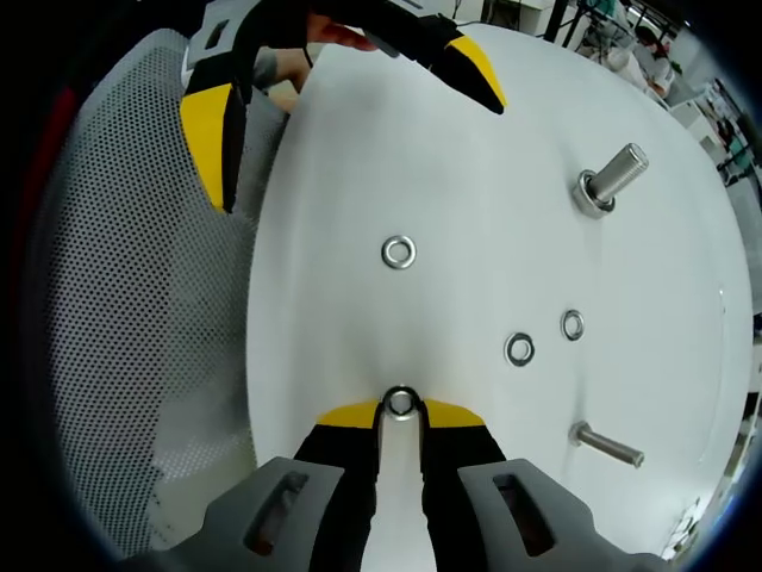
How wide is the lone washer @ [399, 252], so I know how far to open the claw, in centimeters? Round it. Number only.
2

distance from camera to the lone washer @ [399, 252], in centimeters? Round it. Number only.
14

